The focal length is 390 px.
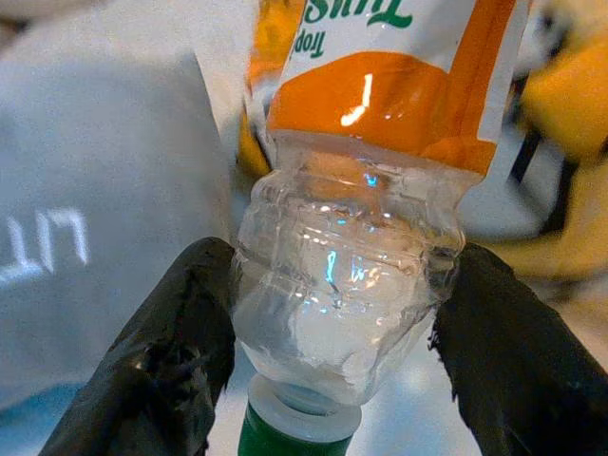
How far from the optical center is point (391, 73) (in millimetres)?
64

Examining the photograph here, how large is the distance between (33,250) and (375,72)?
0.15m

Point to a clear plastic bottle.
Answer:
[355,247]

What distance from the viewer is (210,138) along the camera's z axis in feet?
0.94

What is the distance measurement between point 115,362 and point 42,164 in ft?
0.50

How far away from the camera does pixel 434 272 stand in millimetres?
77

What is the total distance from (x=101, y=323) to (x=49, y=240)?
4.0cm

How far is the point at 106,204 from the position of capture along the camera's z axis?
0.17 metres

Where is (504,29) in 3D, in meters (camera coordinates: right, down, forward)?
(0.035, -0.034, 0.067)

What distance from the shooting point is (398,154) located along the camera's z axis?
0.218 feet

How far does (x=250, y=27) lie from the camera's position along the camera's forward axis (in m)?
0.52

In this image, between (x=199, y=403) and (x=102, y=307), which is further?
(x=102, y=307)

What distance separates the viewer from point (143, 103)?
0.23 m

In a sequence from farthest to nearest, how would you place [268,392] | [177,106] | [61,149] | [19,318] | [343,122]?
[177,106]
[61,149]
[19,318]
[268,392]
[343,122]

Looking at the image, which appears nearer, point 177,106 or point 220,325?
point 220,325

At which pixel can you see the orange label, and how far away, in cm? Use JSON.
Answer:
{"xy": [399, 86], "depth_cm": 6.4}

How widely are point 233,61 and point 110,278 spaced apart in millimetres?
388

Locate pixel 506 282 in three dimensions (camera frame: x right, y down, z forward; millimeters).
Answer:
(39, 11, 73)

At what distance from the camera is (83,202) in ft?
0.55
